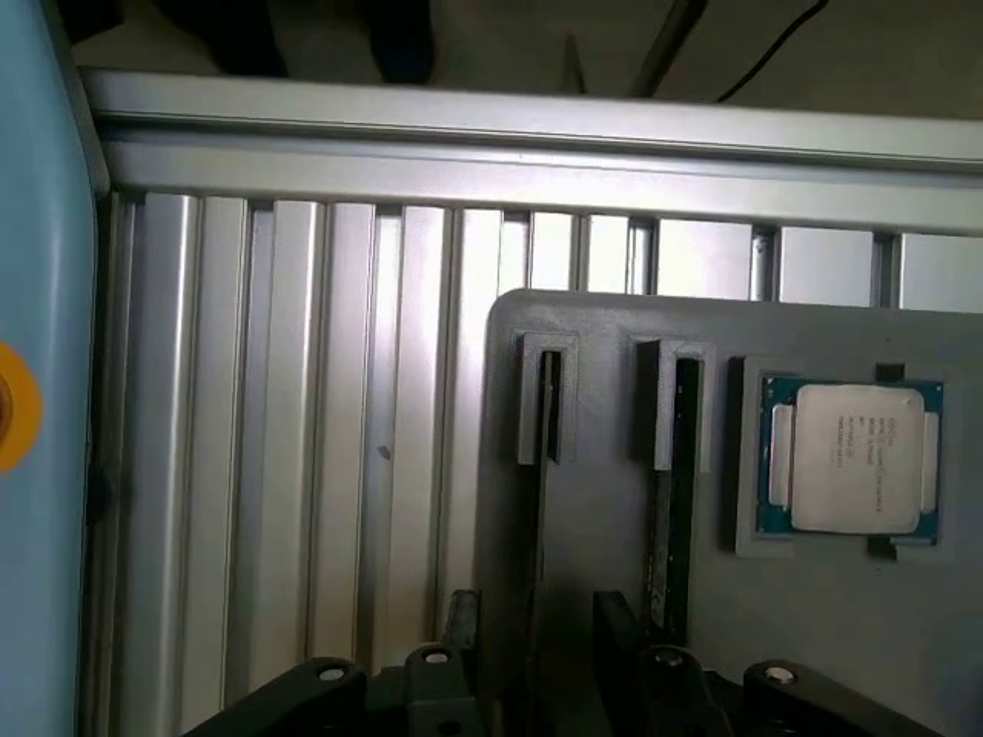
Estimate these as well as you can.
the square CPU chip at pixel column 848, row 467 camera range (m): 0.170
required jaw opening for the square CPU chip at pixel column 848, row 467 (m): 0.052
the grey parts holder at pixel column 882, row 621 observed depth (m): 0.184
